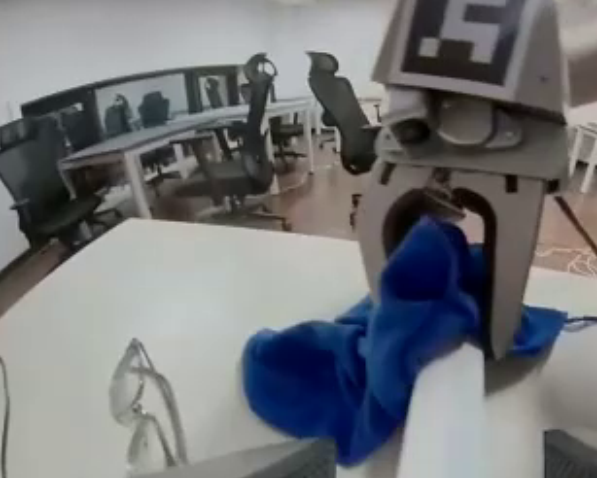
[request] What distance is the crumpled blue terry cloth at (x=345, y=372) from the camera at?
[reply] Roughly 167 millimeters.
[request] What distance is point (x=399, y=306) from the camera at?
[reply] Roughly 123 millimeters.
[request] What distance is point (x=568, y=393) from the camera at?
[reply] Roughly 117 millimeters.
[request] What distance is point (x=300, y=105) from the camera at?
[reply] Roughly 3475 millimeters.
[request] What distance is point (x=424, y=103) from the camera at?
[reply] Roughly 116 millimeters.
